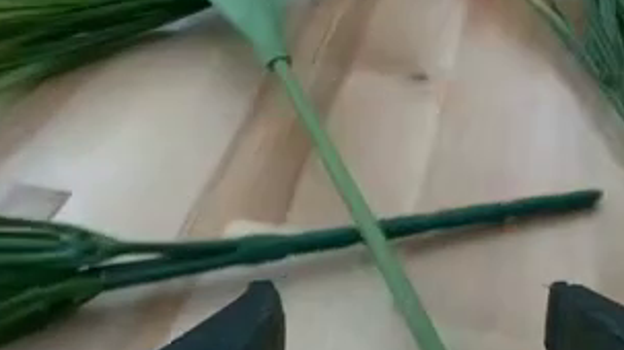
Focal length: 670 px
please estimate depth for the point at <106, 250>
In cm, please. around 14.2 cm
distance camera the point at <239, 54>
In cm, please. around 22.6 cm
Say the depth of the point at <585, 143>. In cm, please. around 17.9 cm
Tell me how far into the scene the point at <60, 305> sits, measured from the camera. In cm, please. around 14.1 cm
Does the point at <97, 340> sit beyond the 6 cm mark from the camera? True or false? true
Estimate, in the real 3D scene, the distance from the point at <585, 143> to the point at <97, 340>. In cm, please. around 13.3 cm
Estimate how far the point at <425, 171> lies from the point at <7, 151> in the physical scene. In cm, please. around 11.5 cm
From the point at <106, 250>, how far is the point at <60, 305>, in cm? around 1.5 cm
